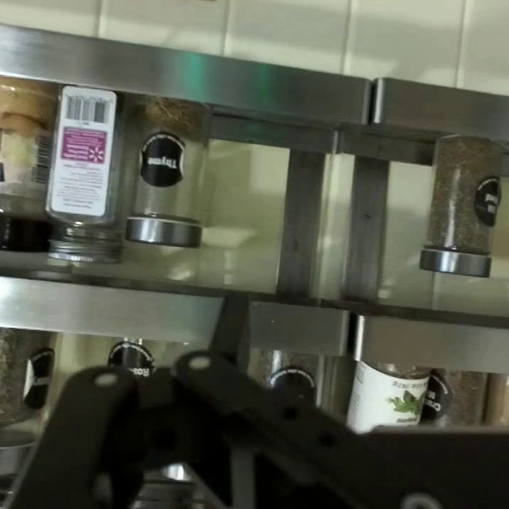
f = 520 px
The spice jar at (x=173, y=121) should sit in the middle of the final image. Adding canvas is not allowed, only trimming: which side, right or left?

right

To move the spice jar off the picture by the shortest route, should it be slid right or left?

left

